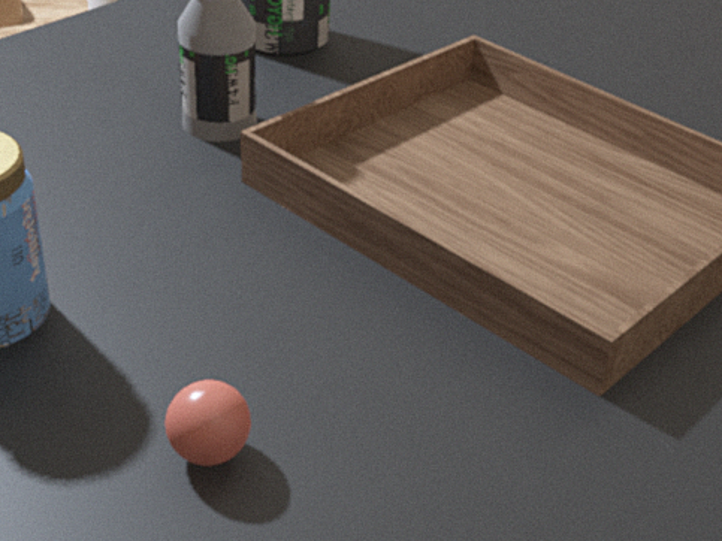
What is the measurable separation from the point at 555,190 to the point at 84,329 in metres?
0.327

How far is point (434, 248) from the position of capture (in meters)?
0.631

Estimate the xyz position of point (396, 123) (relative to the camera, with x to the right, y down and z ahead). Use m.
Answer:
(0.027, -0.109, 0.812)

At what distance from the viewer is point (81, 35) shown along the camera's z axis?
0.909 m

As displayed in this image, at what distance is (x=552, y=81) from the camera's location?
2.689 ft

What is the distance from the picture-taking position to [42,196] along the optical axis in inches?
28.14

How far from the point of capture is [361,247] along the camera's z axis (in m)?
0.678

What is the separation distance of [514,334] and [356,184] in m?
0.182

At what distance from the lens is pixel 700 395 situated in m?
0.589

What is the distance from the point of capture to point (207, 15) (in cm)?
73.5

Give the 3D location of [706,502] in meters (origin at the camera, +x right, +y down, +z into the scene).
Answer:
(0.168, 0.113, 0.527)

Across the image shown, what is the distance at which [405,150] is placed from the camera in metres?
0.781

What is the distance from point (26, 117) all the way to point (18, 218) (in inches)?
10.24
